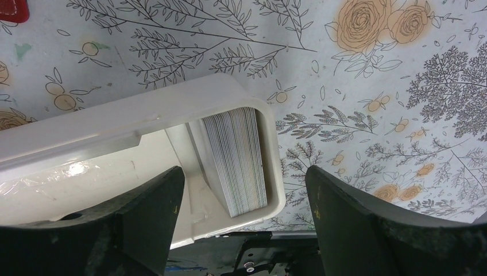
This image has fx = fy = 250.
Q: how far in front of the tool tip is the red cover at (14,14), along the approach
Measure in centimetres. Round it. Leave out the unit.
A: 5
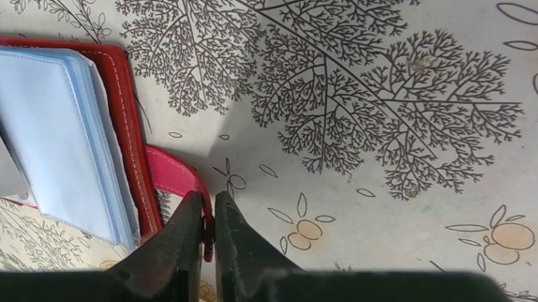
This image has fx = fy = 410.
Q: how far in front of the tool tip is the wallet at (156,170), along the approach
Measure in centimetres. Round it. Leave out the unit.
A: 2
